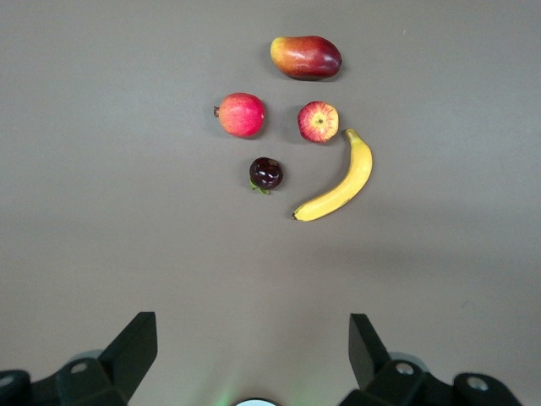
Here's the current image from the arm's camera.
Operator: How long would a straight line from the apple near (318, 116) to the small dark fruit near (265, 171) be?
Robot: 127 millimetres
Operator: How long would a straight line from the banana near (333, 199) to the evenly red round fruit near (241, 112) be?
Robot: 220 millimetres
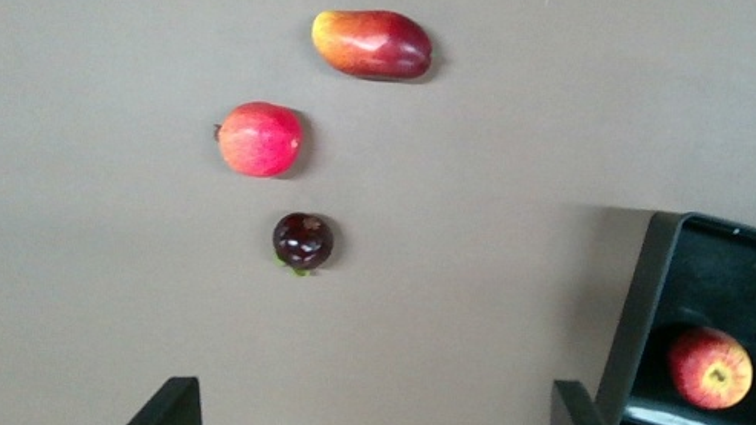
Operator: How long would a straight line from the box near (712, 272) to the dark round fruit near (304, 237) be?
Robot: 413 millimetres
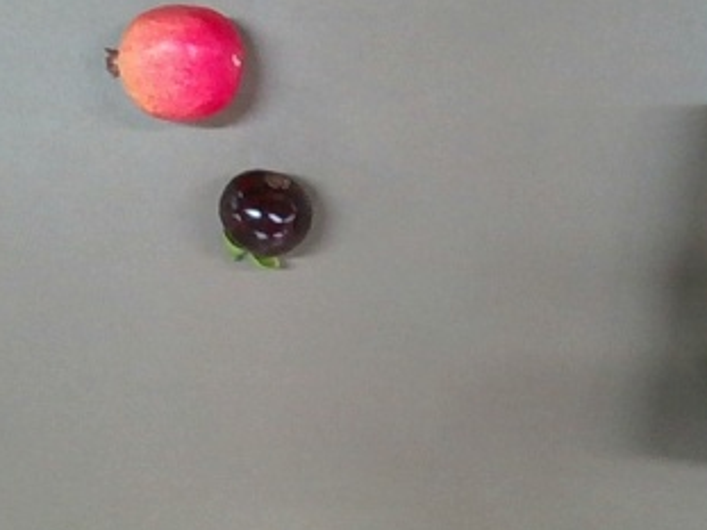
Operator: How long would a straight line from the bright red round fruit near (178, 62) to the dark round fruit near (264, 203) be?
Robot: 102 millimetres
